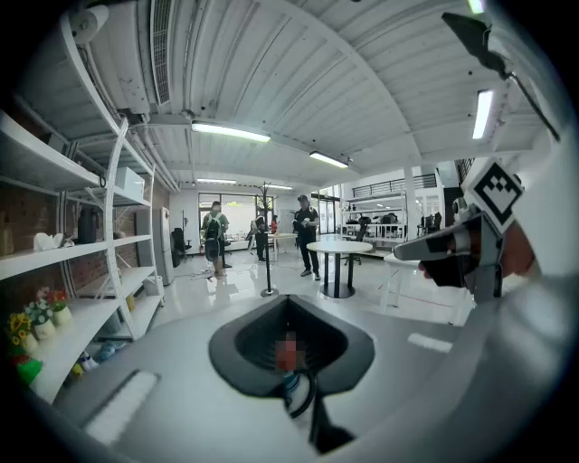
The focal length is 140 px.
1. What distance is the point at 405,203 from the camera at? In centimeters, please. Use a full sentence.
The estimated depth of the point at 405,203 from the camera is 305.5 centimeters.
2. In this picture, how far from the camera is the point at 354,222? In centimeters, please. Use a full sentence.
Measured from the camera, the point at 354,222 is 393.1 centimeters away.
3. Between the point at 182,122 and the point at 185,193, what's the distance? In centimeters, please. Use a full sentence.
The 3D distance between the point at 182,122 and the point at 185,193 comes to 364.4 centimeters.
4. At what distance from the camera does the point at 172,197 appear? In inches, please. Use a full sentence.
Seen from the camera, the point at 172,197 lies at a depth of 154.8 inches.
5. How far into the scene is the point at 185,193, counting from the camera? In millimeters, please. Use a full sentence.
The camera is separated from the point at 185,193 by 4182 millimeters.
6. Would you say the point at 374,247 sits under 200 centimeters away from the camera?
no
